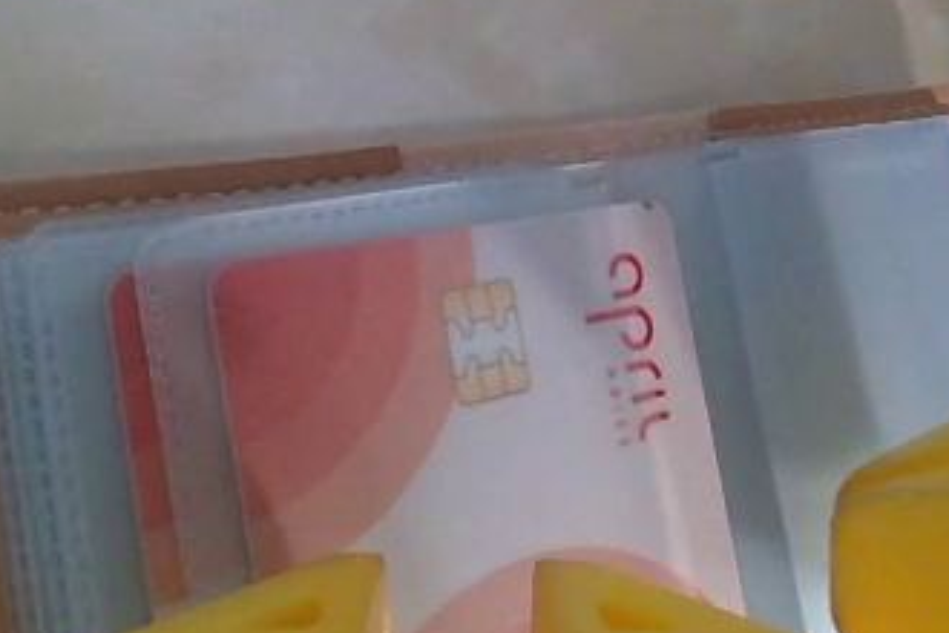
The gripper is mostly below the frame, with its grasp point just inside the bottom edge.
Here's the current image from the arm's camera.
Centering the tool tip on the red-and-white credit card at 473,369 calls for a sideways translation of 0.1 cm to the right.
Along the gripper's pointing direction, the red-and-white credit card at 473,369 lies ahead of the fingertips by 2.3 cm.
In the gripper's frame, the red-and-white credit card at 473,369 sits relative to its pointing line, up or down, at 0.9 cm up.
